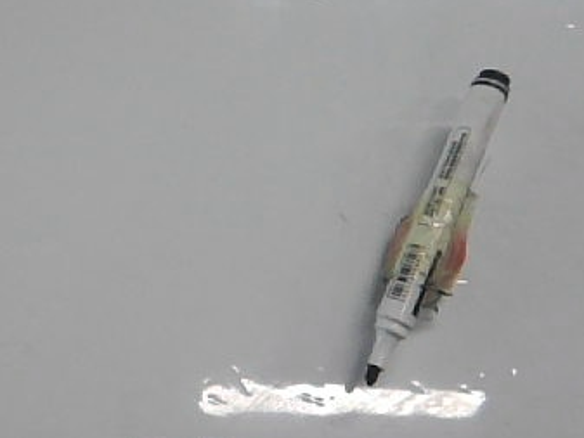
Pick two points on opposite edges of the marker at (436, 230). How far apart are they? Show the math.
Physical size ≈ 2.7 cm
Opposite edges: (400, 218), (468, 241)
Size in the image = √((468 − 400)² + (241 − 218)²) = 72 px
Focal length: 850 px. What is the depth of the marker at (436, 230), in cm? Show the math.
Depth = focal length × physical size / size in the image = 850 × 2.7 / 72 = 31.9 cm
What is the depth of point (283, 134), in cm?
36.3
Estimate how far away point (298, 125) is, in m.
0.364
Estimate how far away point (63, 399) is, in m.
0.332
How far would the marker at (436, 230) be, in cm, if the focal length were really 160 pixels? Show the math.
Depth = focal length × physical size / size in the image = 160 × 2.7 / 72 = 6.0 cm
